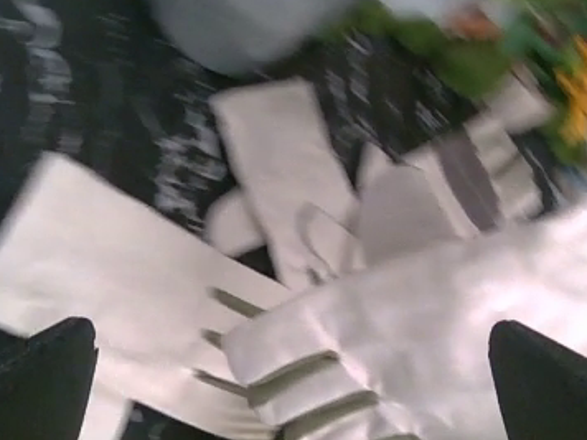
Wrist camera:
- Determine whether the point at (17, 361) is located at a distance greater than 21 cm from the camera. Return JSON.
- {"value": false}
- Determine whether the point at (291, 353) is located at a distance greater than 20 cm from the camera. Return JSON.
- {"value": true}
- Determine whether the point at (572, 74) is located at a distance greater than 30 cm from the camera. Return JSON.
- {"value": true}
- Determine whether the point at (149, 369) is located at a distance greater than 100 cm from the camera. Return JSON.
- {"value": false}
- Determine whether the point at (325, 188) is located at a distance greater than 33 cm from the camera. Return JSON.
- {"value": true}
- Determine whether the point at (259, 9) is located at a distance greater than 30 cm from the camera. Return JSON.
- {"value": true}
